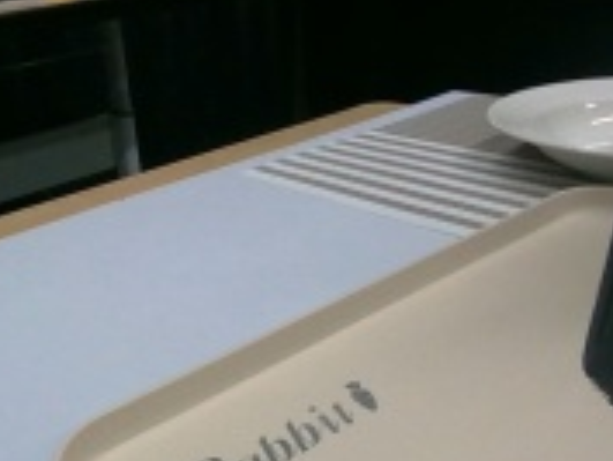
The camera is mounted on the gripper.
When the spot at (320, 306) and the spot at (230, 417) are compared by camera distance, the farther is the spot at (320, 306).
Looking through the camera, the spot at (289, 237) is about 476 mm away.
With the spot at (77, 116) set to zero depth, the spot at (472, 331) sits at -1577 mm.
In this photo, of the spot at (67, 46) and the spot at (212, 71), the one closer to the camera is the spot at (67, 46).
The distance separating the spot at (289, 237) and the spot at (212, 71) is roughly 1774 mm.
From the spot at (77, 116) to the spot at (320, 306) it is 1727 mm.
